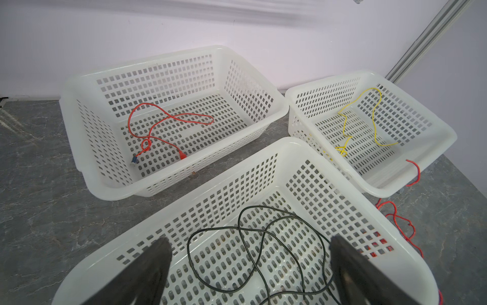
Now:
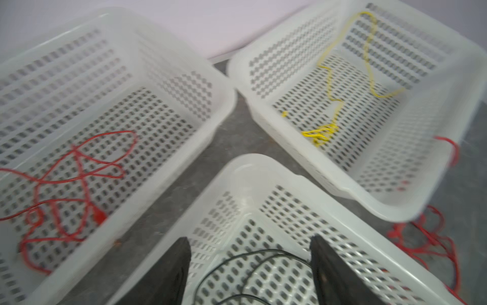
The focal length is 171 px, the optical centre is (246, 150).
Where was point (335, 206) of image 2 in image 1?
[340, 176]
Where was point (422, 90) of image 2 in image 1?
[411, 147]
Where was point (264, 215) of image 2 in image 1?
[288, 189]
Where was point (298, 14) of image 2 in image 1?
[331, 77]
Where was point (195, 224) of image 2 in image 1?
[260, 160]
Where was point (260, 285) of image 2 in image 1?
[278, 232]
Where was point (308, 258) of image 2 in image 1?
[313, 225]
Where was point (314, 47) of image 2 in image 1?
[337, 101]
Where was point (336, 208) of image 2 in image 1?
[341, 177]
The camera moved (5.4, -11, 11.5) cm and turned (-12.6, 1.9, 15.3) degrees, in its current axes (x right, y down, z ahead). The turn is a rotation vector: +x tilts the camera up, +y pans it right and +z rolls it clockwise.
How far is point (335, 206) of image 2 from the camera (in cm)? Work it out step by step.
Same point in image 1: (340, 176)
Lens distortion: small
Without the rotation = (340, 176) rotated by (12.6, -1.9, -15.3) degrees = (332, 114)
Shift in y = 114 - 206 = -92 px
Pixels from centre = 114 - 150 = -36 px
Depth = (focal length * move down - pixels from centre * move ahead) / shift = (171 * (-11) - (-36) * 11.5) / (-92) = (-1881 - (-414)) / (-92) = -1467 / (-92) = 15.9 cm
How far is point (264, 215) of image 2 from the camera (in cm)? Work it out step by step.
Same point in image 1: (288, 189)
Lens distortion: small
Without the rotation = (288, 189) rotated by (12.6, -1.9, -15.3) degrees = (285, 140)
Shift in y = 140 - 215 = -75 px
Pixels from centre = 140 - 150 = -10 px
Depth = (focal length * move down - pixels from centre * move ahead) / shift = (171 * (-11) - (-10) * 11.5) / (-75) = (-1881 - (-115)) / (-75) = -1766 / (-75) = 23.5 cm
